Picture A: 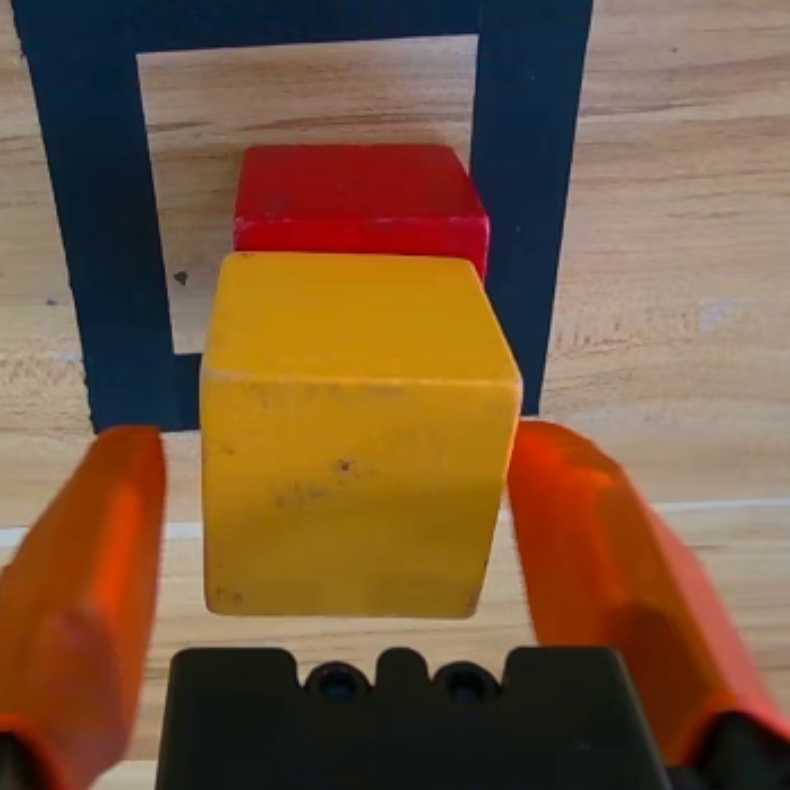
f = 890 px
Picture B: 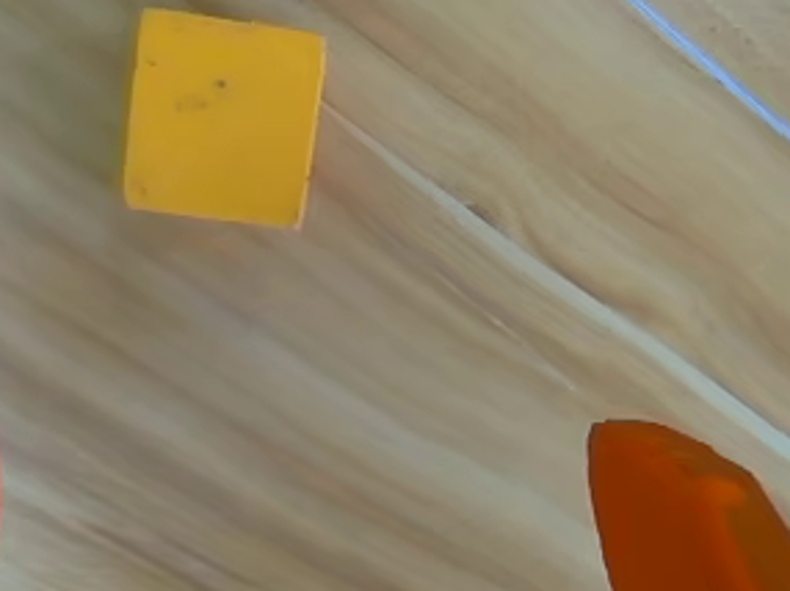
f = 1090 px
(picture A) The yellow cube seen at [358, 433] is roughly 0.04 metres across.
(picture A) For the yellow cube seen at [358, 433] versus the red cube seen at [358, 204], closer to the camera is the yellow cube.
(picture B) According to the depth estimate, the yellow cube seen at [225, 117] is 0.22 metres from the camera.
